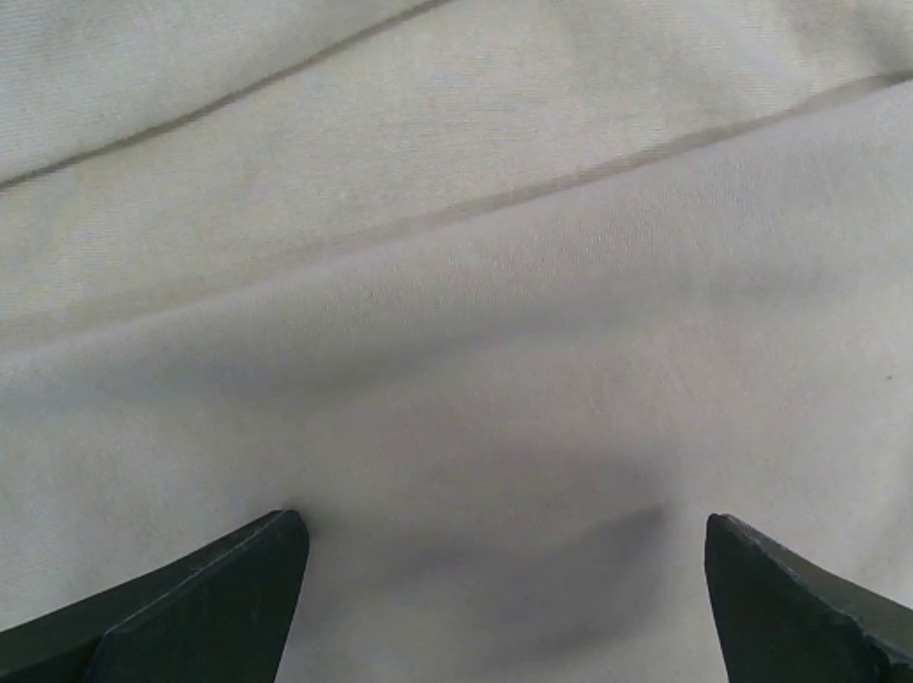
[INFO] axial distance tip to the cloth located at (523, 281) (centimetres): 4
